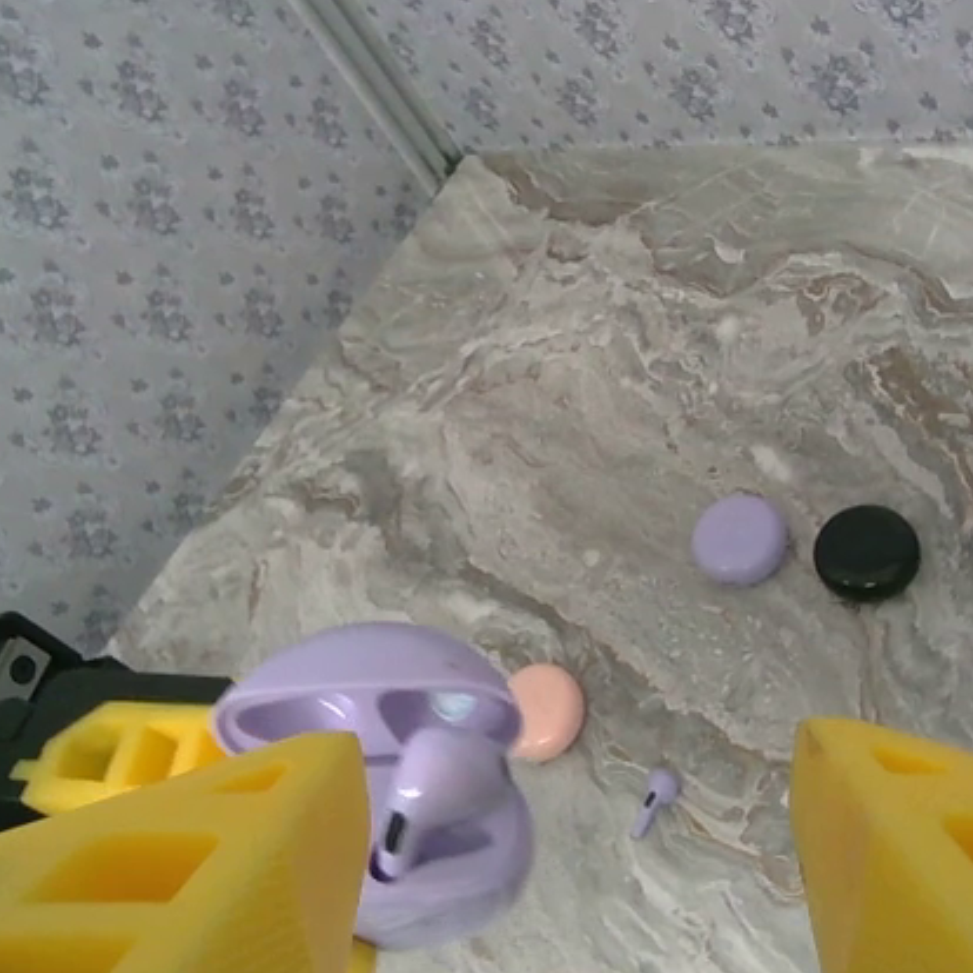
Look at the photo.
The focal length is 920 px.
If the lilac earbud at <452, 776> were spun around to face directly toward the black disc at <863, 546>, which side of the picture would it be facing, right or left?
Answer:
Right
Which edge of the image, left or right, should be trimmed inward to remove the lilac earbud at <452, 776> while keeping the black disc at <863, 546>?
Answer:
Left
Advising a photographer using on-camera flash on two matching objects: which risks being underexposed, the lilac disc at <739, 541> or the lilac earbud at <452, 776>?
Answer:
The lilac disc
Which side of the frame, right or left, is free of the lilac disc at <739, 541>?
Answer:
Left
